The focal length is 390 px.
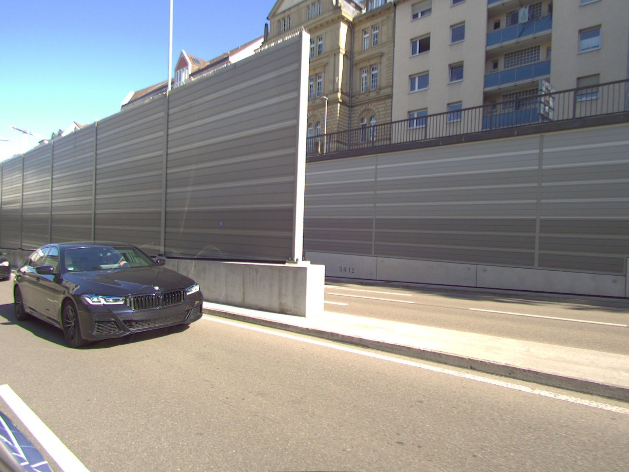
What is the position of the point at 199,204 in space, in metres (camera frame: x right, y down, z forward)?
(-2.68, -0.72, 9.16)

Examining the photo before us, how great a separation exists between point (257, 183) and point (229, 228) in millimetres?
1256

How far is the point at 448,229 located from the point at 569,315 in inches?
222

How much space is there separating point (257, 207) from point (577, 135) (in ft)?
32.0

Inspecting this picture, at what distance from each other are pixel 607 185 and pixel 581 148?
1.23m

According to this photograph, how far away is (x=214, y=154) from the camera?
8795 mm

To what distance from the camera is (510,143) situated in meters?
12.5

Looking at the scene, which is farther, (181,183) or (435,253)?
(435,253)

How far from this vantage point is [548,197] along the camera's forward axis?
1181 centimetres

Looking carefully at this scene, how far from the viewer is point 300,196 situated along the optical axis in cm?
707

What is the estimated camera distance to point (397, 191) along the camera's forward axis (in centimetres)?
1528

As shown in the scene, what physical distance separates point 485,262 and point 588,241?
2.92 m

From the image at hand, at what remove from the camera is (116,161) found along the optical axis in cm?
1241

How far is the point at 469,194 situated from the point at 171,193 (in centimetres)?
958

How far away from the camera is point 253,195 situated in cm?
783

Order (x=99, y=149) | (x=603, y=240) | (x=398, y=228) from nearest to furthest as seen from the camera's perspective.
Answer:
(x=603, y=240)
(x=99, y=149)
(x=398, y=228)

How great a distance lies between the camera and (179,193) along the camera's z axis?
384 inches

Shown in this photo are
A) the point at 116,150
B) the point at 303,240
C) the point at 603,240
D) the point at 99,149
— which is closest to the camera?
the point at 303,240

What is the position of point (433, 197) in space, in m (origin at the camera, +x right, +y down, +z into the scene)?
(4.35, -1.35, 14.25)

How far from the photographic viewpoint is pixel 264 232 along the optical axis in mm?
7610

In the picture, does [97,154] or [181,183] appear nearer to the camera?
[181,183]

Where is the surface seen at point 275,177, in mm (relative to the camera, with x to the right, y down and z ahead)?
(-729, -1076, 7418)

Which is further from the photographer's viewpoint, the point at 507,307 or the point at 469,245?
the point at 469,245
